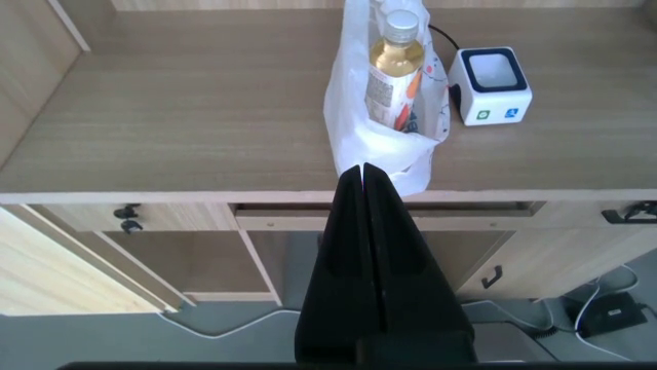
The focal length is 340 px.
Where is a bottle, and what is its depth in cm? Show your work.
Pixel: (397, 51)
Endpoints: (369, 67), (420, 72)
Apparent size = √((420 − 369)² + (72 − 67)²) = 51 px
Actual size ≈ 6.7 cm
Distance from the camera = focal length × actual size / apparent size = 340 × 6.7 / 51 = 44.7 cm
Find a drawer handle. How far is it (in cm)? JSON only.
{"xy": [487, 283], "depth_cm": 83.9}
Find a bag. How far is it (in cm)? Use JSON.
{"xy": [397, 150], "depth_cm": 38.9}
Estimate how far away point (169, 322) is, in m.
1.11
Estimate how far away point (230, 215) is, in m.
0.57
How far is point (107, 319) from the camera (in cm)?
112.6
